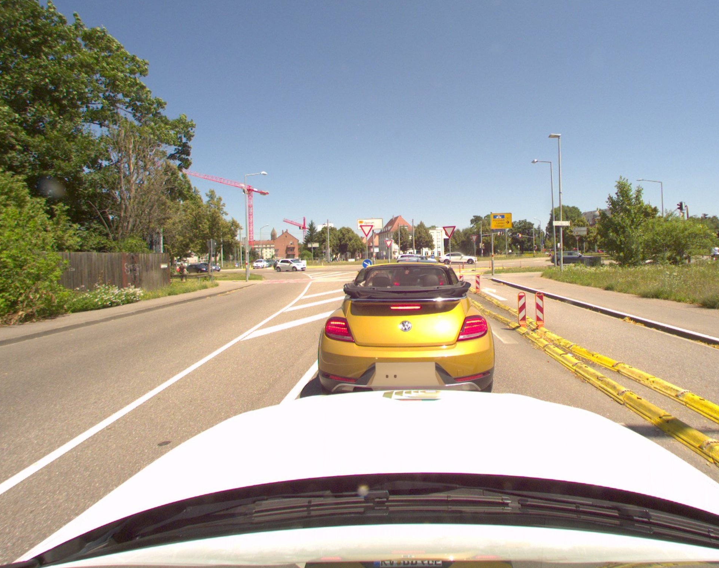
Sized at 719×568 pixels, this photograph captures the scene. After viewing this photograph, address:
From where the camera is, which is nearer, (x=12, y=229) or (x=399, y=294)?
(x=399, y=294)

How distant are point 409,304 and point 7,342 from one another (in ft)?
31.9

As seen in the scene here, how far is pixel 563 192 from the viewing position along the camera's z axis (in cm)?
1886

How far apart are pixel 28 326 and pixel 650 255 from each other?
29629 millimetres

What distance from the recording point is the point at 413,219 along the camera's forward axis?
7477 centimetres

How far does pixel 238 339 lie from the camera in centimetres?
759

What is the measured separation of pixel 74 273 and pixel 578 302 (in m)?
16.9

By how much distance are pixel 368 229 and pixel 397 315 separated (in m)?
18.2

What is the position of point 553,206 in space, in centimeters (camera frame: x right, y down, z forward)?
(1761, -687, 2993)

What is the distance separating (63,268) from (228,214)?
92.0 ft

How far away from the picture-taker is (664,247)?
64.7ft

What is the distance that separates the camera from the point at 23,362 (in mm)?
7007

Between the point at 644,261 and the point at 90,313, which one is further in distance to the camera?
the point at 644,261

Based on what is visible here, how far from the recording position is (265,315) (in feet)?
34.7

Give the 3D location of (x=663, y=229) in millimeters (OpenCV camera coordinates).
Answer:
(19195, -3346, 20062)

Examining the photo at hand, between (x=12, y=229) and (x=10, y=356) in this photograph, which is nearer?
(x=10, y=356)

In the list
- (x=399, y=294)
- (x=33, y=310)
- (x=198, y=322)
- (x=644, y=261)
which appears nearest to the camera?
(x=399, y=294)

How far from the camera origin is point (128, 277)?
17.1 m

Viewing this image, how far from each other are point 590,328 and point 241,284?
23578 millimetres

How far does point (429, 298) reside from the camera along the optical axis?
3382mm

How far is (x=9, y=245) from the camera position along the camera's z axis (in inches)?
462

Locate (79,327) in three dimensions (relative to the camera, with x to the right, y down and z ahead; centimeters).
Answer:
(-730, 108, 1089)

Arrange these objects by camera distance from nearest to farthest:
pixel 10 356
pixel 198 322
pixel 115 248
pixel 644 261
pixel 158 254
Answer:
pixel 10 356 < pixel 198 322 < pixel 115 248 < pixel 158 254 < pixel 644 261
